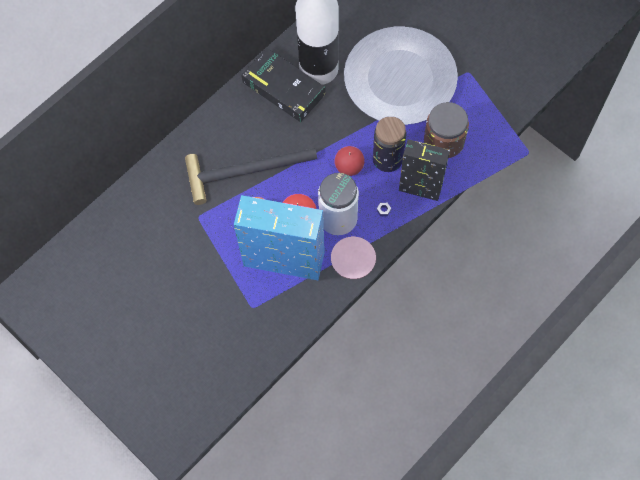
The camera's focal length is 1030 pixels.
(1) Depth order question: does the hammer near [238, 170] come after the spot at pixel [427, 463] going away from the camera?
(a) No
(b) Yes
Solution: (b)
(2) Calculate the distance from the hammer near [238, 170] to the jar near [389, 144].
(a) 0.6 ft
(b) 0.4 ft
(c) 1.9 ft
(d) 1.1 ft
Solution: (d)
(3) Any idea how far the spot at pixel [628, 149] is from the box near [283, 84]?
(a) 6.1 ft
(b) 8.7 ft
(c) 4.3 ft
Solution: (c)
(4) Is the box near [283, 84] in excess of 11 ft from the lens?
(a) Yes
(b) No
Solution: (b)
